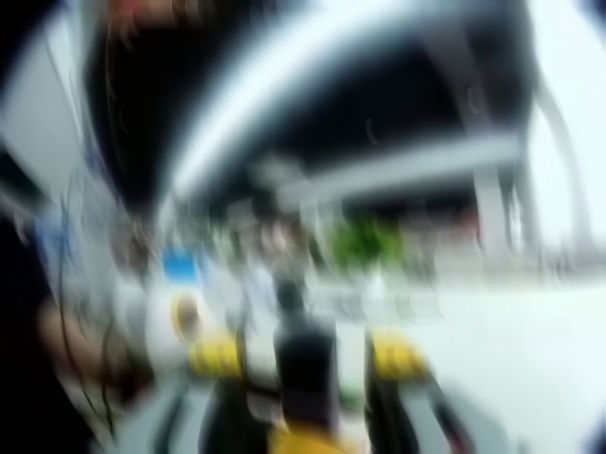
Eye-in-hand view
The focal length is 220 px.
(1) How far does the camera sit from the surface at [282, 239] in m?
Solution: 5.17 metres
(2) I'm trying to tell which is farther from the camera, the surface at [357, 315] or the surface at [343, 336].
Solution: The surface at [357, 315]
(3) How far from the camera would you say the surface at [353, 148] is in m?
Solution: 3.32 metres
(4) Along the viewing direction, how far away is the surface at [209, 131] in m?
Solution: 2.68 metres
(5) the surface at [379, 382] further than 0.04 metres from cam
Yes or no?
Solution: Yes
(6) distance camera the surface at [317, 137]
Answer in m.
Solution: 3.06 metres
